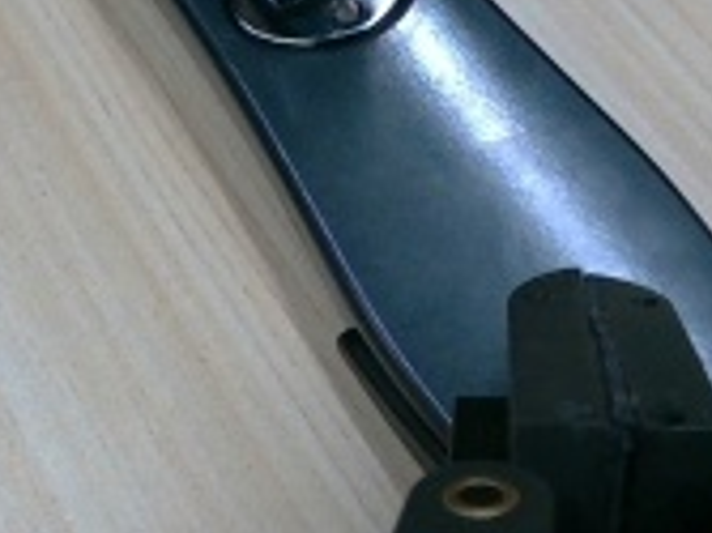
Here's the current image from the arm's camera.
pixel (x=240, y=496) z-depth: 4.8 inches.
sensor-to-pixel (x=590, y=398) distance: 3.1 inches.
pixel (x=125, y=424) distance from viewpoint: 5.0 inches.
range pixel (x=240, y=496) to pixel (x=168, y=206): 1.8 inches.
